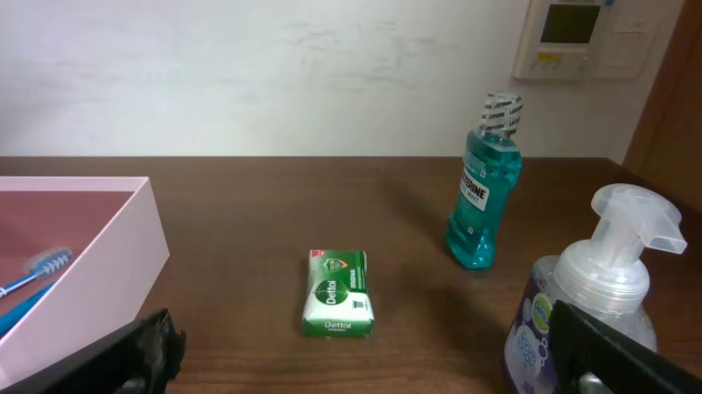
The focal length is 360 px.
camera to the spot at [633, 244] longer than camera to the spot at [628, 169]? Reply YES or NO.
NO.
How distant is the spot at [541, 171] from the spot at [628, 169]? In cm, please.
20.9
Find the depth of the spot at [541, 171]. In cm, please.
62.1
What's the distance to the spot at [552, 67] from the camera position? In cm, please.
58.4
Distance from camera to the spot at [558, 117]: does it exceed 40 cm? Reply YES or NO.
YES.
